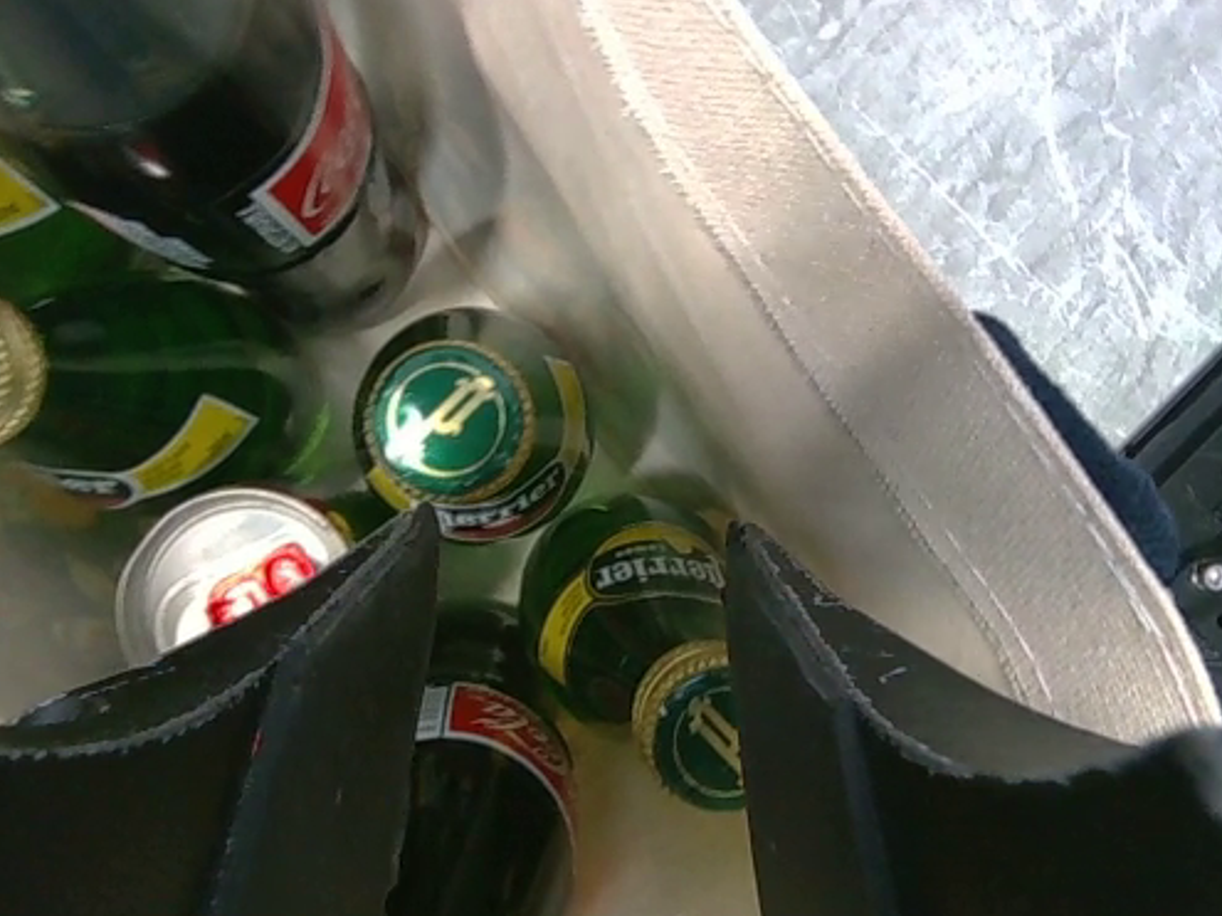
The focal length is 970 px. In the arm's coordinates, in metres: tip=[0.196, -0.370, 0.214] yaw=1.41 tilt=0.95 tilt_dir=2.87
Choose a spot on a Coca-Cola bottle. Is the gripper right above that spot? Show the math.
Coca-Cola bottle: at (124, 23)
Where the gripper would land: (525, 506)
Gap right in the image ~ -0.065 m
Gap up in the image ~ 0.071 m
Image right, in the arm's axes = (cos(yaw), sin(yaw)) = (cos(1.41), sin(1.41)) = (0.160, 0.987)
Image up, in the arm's axes = (-sin(yaw), cos(yaw)) = (-0.987, 0.160)
Move = gap right * image right + gap up * image up = -0.065 * (0.160, 0.987) + 0.071 * (-0.987, 0.160) = (-0.080, -0.053) m
Target = tip + move = (0.196, -0.370) + (-0.080, -0.053) = (0.116, -0.423) m
Length of the move = sqrt((-0.080)**2 + (-0.053)**2) = 0.096 m
Lined up (within 0.02 m)? 0.096 >= 0.02, so no
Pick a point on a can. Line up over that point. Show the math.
Can: at (235, 549)
Where the gripper would land: (525, 506)
Gap right in the image ~ -0.068 m
Gap up in the image ~ -0.007 m
Image right, in the arm's axes = (cos(yaw), sin(yaw)) = (cos(1.41), sin(1.41)) = (0.160, 0.987)
Image up, in the arm's axes = (-sin(yaw), cos(yaw)) = (-0.987, 0.160)
Move = gap right * image right + gap up * image up = -0.068 * (0.160, 0.987) + (-0.007) * (-0.987, 0.160) = (-0.004, -0.068) m
Target = tip + move = (0.196, -0.370) + (-0.004, -0.068) = (0.192, -0.438) m
Length of the move = sqrt((-0.004)**2 + (-0.068)**2) = 0.068 m
Lined up before the move (within 0.02 m)? 0.068 >= 0.02, so no
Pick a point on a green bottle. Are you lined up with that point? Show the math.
Green bottle: at (137, 393)
Where the gripper would land: (525, 506)
Gap right in the image ~ -0.090 m
Gap up in the image ~ 0.027 m
Image right, in the arm's axes = (cos(yaw), sin(yaw)) = (cos(1.41), sin(1.41)) = (0.160, 0.987)
Image up, in the arm's axes = (-sin(yaw), cos(yaw)) = (-0.987, 0.160)
Move = gap right * image right + gap up * image up = -0.090 * (0.160, 0.987) + 0.027 * (-0.987, 0.160) = (-0.041, -0.085) m
Target = tip + move = (0.196, -0.370) + (-0.041, -0.085) = (0.155, -0.455) m
Length of the move = sqrt((-0.041)**2 + (-0.085)**2) = 0.094 m
Lined up (within 0.02 m)? 0.094 >= 0.02, so no
